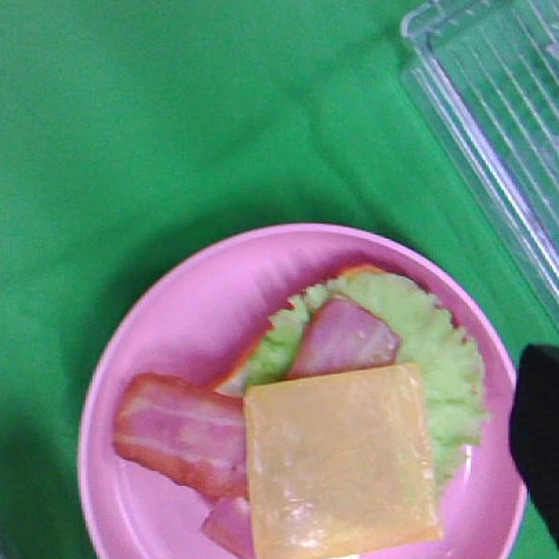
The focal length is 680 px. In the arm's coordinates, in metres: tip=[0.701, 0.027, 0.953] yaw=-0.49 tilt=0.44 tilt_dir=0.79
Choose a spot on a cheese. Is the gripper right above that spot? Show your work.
Cheese: at (340, 463)
Spot straight below the gripper: (173, 307)
Offset right in the image ≈ 0.077 m
Offset up in the image ≈ -0.069 m
Image right, in the arm's axes = (cos(yaw), sin(yaw)) = (cos(-0.49), sin(-0.49)) = (0.882, -0.471)
Image up, in the arm's axes = (-sin(yaw), cos(yaw)) = (0.471, 0.882)
Move = offset right × image right + offset up × image up = 0.077 × (0.882, -0.471) + (-0.069) × (0.471, 0.882) = (0.035, -0.097) m
Goal = tip + move = (0.701, 0.027) + (0.035, -0.097) = (0.736, -0.070) m
Length of the move = √(0.035² + (-0.097)²) = 0.103 m
Lined up (within 0.02 m)? 0.103 ≥ 0.02, so no
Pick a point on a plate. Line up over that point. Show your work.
Plate: at (195, 320)
Spot straight below the gripper: (173, 307)
Offset right in the image ≈ 0.011 m
Offset up in the image ≈ -0.008 m
Image right, in the arm's axes = (cos(yaw), sin(yaw)) = (cos(-0.49), sin(-0.49)) = (0.882, -0.471)
Image up, in the arm's axes = (-sin(yaw), cos(yaw)) = (0.471, 0.882)
Move = offset right × image right + offset up × image up = 0.011 × (0.882, -0.471) + (-0.008) × (0.471, 0.882) = (0.006, -0.012) m
Goal = tip + move = (0.701, 0.027) + (0.006, -0.012) = (0.707, 0.015) m
Length of the move = √(0.006² + (-0.012)²) = 0.013 m
Lined up before moving (within 0.02 m)? 0.013 < 0.02, so yes
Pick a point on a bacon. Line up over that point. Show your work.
Bacon: at (180, 428)
Spot straight below the gripper: (173, 307)
Offset right in the image ≈ 0.004 m
Offset up in the image ≈ -0.054 m
Image right, in the arm's axes = (cos(yaw), sin(yaw)) = (cos(-0.49), sin(-0.49)) = (0.882, -0.471)
Image up, in the arm's axes = (-sin(yaw), cos(yaw)) = (0.471, 0.882)
Move = offset right × image right + offset up × image up = 0.004 × (0.882, -0.471) + (-0.054) × (0.471, 0.882) = (-0.022, -0.050) m
Goal = tip + move = (0.701, 0.027) + (-0.022, -0.050) = (0.679, -0.023) m
Length of the move = √((-0.022)² + (-0.050)²) = 0.055 m
Lined up before moving (within 0.02 m)? 0.055 ≥ 0.02, so no
